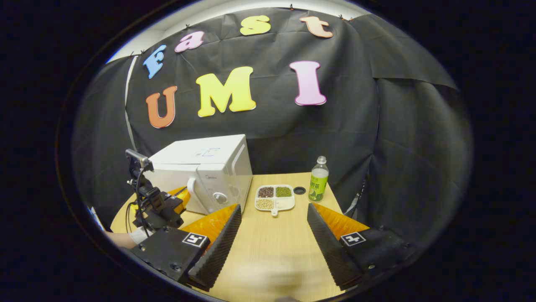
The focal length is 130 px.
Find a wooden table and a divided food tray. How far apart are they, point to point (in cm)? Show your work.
Wooden table: pixel (272, 247), depth ≈ 30.8 cm
Divided food tray: pixel (275, 197), depth ≈ 52.6 cm
Offset across the image ≈ 11.5 cm
Depth offset = 52.6 - 30.8 = 21.8 cm
Straight-line distance = √(offset across the image² + depth offset²) = √(11.5² + 21.8²) = 24.6 cm
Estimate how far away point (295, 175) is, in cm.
70.5
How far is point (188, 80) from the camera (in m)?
0.59
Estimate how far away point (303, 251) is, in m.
0.28
